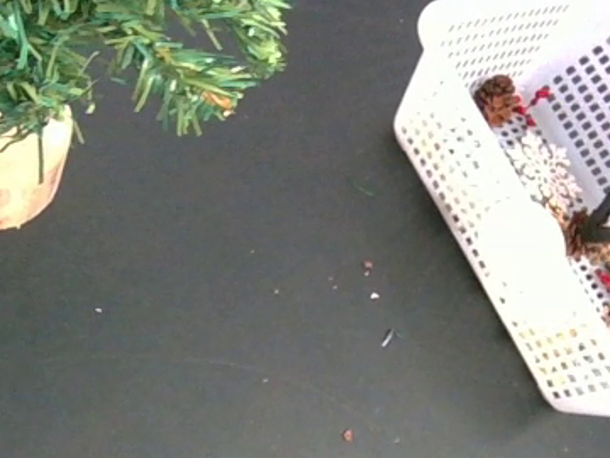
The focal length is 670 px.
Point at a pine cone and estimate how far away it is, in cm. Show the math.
Position in the image: (495, 97)
Opposite edges: (488, 80), (508, 119)
Apparent size = sqrt((508 - 488)**2 + (119 - 80)**2) = 44 px
Physical size ~ 3.9 cm
Depth = focal length * physical size / apparent size = 670 * 3.9 / 44 = 59.4 cm
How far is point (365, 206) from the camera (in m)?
0.517
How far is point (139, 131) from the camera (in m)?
0.455
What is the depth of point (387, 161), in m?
0.543
